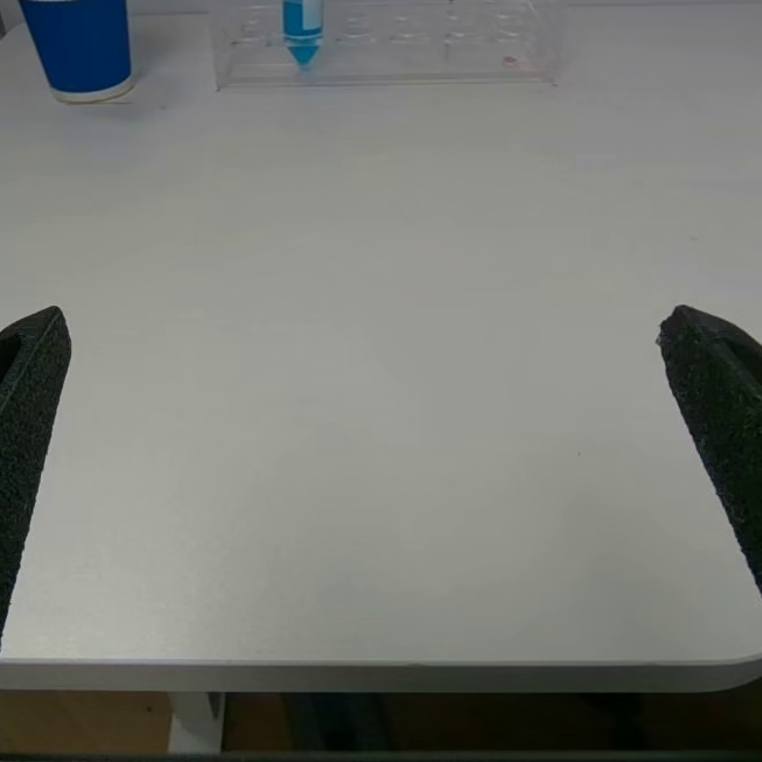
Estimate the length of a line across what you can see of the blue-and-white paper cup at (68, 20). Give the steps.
Physical size ≈ 6.5 cm
Endpoints: (28, 25), (126, 13)
Apparent size = √((126 - 28)² + (25 - 13)²) = 99 px
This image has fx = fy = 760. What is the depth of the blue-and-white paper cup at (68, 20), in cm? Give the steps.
Distance from the camera = focal length × physical size / apparent size = 760 × 6.5 / 99 = 49.9 cm
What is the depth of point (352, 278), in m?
0.354
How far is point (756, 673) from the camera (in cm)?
21.4
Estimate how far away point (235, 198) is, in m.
0.415
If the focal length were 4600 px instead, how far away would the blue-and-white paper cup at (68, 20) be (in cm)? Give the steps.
Distance from the camera = focal length × physical size / apparent size = 4600 × 6.5 / 99 = 302.0 cm
